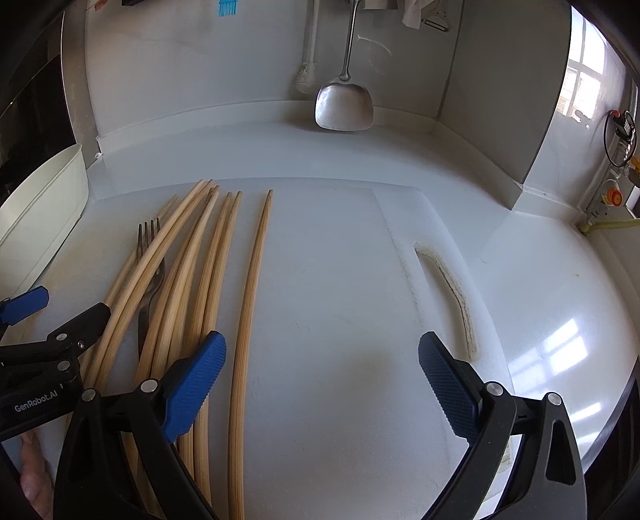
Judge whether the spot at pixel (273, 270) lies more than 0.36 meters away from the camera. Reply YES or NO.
NO
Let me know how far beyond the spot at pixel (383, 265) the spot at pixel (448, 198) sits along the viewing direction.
approx. 0.092 meters
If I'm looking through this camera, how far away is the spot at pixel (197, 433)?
approx. 0.082 meters
